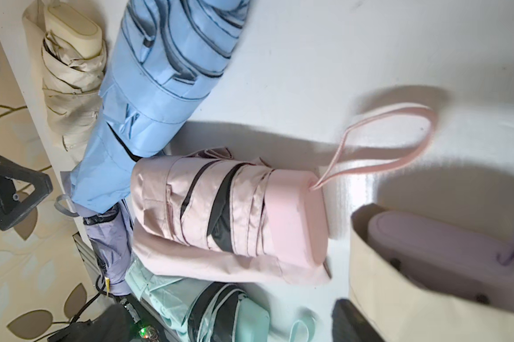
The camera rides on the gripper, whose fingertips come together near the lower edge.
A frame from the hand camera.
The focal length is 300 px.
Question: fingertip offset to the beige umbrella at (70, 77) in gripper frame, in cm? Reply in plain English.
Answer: Estimate: 14.4 cm to the left, 2.3 cm up and 21.5 cm forward.

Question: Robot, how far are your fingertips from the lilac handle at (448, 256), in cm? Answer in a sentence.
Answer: That's about 8.6 cm.

